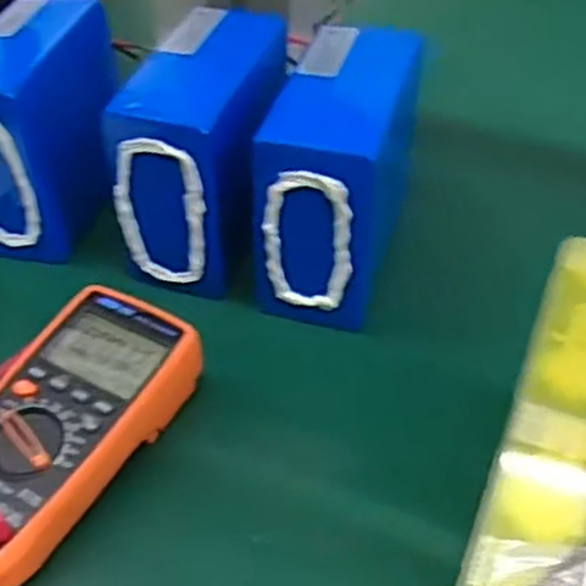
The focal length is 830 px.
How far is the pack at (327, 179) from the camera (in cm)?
55.8
